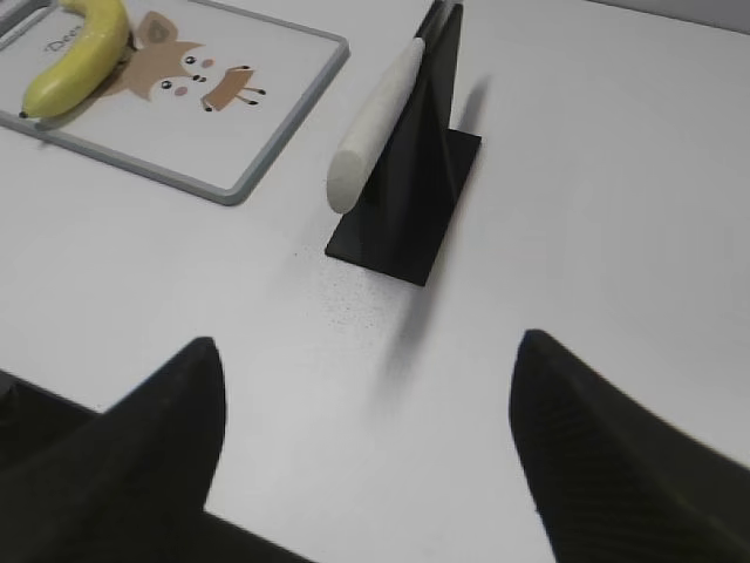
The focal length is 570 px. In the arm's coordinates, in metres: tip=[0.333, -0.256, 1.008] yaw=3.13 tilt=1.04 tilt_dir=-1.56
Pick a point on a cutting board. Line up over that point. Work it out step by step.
Cutting board: at (199, 108)
Going straight down, the gripper lands at: (383, 559)
Gap right in the image ≈ -0.151 m
Gap up in the image ≈ 0.352 m
Image right, in the arm's axes = (cos(yaw), sin(yaw)) = (cos(3.13), sin(3.13)) = (-1.000, 0.012)
Image up, in the arm's axes = (-sin(yaw), cos(yaw)) = (-0.012, -1.000)
Move = gap right × image right + gap up × image up = -0.151 × (-1.000, 0.012) + 0.352 × (-0.012, -1.000) = (0.147, -0.354) m
Target = tip + move = (0.333, -0.256) + (0.147, -0.354) = (0.480, -0.610) m
Length of the move = √(0.147² + (-0.354)²) = 0.383 m
Already lined up (within 0.02 m)? 0.383 ≥ 0.02, so no
